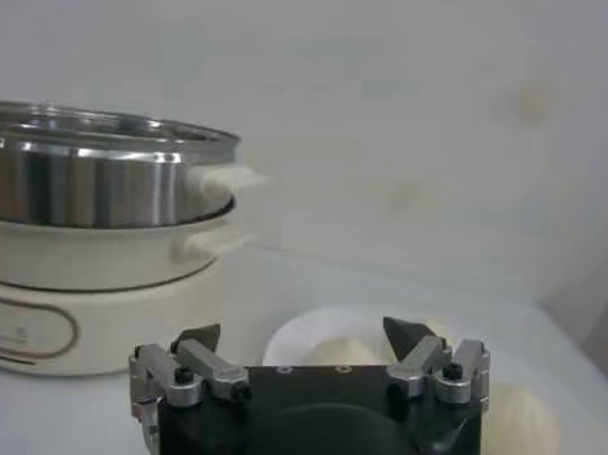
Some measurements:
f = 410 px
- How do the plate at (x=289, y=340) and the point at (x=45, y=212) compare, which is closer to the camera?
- The point at (x=45, y=212)
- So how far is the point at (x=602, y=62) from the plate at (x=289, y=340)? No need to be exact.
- 0.59 metres
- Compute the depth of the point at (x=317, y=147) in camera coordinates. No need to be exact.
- 0.70 metres
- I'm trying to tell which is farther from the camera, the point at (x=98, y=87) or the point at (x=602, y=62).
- The point at (x=98, y=87)
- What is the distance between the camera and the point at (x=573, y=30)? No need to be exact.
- 0.59 metres
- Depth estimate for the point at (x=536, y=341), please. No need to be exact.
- 0.58 metres
